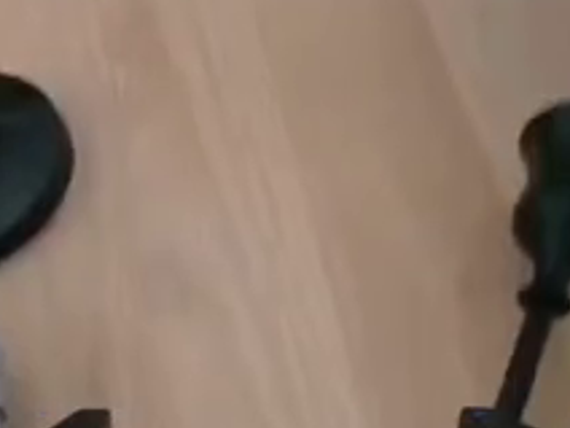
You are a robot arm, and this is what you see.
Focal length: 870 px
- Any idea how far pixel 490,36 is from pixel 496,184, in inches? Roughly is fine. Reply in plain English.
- The straight-line distance between pixel 490,36 and pixel 496,184 is 2 in.
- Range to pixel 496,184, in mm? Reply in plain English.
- The z-distance from the camera to pixel 496,184 is 227 mm.
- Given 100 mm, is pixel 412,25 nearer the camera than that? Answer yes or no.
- No
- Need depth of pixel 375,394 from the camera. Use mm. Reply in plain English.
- The camera is separated from pixel 375,394 by 199 mm.
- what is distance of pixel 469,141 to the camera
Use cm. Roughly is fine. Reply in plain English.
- The distance between the lens and pixel 469,141 is 24 cm.
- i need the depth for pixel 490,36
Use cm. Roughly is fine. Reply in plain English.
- The depth of pixel 490,36 is 26 cm.
